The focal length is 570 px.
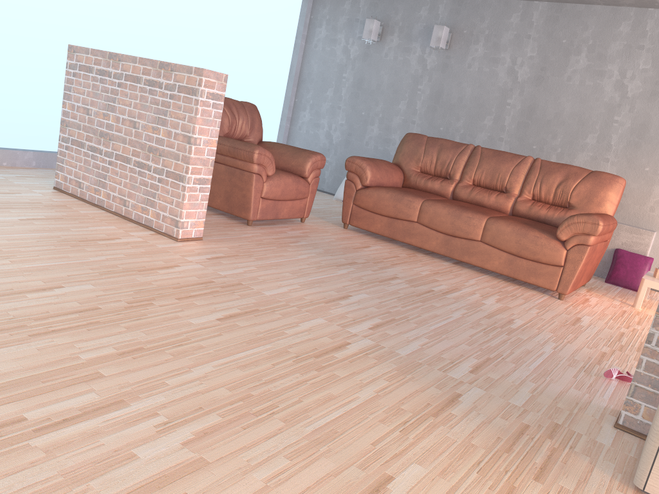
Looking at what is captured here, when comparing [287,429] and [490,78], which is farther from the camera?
[490,78]

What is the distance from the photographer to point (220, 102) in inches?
138

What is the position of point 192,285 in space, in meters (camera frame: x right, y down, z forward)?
(-0.68, 0.19, 2.82)

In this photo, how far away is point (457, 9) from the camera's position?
20.3 feet

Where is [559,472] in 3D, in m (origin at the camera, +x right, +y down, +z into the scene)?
(0.73, 0.71, 1.81)

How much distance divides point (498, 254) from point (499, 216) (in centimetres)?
37

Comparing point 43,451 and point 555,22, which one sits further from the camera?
point 555,22

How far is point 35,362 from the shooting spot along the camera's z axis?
1804 mm

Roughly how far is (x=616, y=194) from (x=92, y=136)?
4021mm

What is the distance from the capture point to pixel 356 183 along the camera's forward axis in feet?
16.5

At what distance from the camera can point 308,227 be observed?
4.88m

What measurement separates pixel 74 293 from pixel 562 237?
3.23m

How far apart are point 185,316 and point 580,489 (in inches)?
62.8

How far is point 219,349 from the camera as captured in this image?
217 centimetres

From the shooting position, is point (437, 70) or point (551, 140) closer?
point (551, 140)

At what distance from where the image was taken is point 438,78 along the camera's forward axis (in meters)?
6.37

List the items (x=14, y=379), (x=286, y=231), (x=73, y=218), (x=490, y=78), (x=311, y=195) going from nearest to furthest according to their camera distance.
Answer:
1. (x=14, y=379)
2. (x=73, y=218)
3. (x=286, y=231)
4. (x=311, y=195)
5. (x=490, y=78)

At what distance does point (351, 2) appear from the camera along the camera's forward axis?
6.93 m

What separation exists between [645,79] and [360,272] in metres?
3.53

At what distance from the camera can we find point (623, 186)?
4625 millimetres

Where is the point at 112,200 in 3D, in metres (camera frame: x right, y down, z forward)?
(-1.49, -0.32, 3.91)

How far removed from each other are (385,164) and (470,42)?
1942 millimetres

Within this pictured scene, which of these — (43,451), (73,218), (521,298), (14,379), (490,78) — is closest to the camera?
(43,451)
